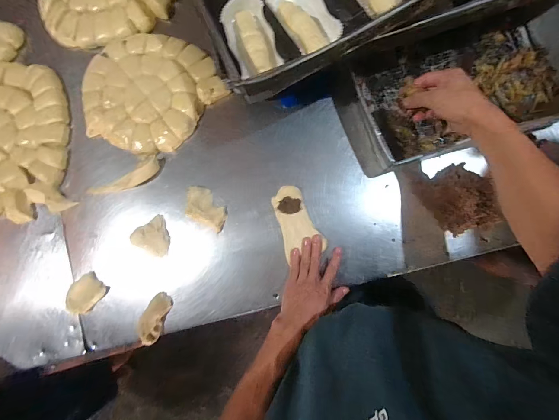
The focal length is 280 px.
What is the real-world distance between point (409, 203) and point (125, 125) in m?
0.58

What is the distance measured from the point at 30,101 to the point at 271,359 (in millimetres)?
716

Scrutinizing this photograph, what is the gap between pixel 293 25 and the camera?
0.41 m

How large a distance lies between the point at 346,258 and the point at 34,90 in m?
0.75

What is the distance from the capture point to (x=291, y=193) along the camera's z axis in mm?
548

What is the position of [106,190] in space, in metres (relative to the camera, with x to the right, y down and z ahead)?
(-0.357, -0.041, 0.576)

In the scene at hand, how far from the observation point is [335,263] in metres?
0.52

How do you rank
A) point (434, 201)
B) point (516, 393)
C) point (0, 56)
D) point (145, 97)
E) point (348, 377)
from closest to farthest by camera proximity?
point (516, 393) < point (348, 377) < point (434, 201) < point (145, 97) < point (0, 56)

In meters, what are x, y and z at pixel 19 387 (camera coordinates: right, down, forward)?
(-0.578, 0.393, 0.619)

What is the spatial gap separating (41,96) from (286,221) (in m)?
0.59

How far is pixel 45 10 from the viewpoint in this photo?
1.989ft

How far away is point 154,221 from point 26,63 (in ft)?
1.56

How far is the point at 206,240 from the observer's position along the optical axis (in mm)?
558

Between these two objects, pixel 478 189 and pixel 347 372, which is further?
pixel 478 189

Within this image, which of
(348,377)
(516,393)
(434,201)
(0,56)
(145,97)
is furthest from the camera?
(0,56)

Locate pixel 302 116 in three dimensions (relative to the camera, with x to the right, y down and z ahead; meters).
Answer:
(0.048, -0.191, 0.570)

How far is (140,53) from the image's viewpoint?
0.58 m

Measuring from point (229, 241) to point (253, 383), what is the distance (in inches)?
9.88

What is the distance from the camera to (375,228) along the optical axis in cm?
53.5

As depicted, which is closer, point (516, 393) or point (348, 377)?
point (516, 393)

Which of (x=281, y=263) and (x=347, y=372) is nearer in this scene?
(x=347, y=372)

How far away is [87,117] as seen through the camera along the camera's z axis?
58.4 cm

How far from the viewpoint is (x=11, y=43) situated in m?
0.63
